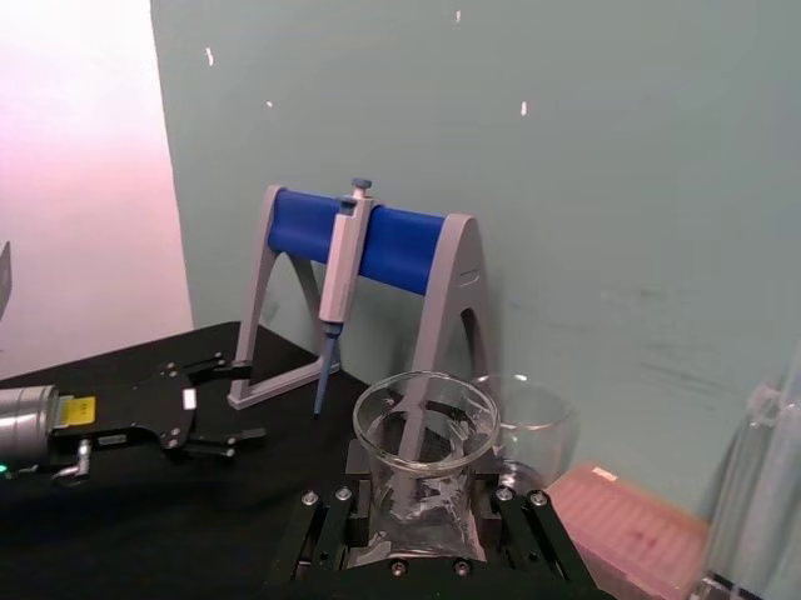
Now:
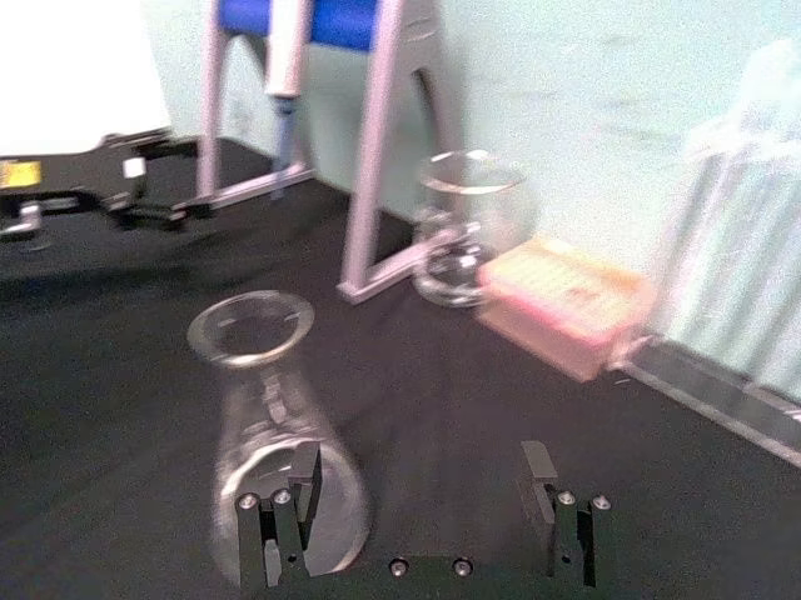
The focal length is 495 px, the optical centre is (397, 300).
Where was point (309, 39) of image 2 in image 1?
[357, 273]
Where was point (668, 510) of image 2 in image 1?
out of view
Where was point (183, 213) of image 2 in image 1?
[236, 447]
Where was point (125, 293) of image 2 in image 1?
[157, 516]
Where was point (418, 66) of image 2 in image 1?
[466, 307]
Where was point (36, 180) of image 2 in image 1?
[93, 418]
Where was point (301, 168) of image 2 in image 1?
[329, 361]
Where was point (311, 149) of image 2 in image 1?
[339, 343]
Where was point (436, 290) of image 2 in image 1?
hidden
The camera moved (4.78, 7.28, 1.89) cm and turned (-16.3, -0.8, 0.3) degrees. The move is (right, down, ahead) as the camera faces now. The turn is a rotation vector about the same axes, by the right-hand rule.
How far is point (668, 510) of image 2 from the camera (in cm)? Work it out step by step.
In image 1: out of view, so can't triangulate
Estimated depth ≈ 29.0 cm
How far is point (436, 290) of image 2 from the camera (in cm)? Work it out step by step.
In image 1: hidden, so can't triangulate
Estimated depth ≈ 45.5 cm
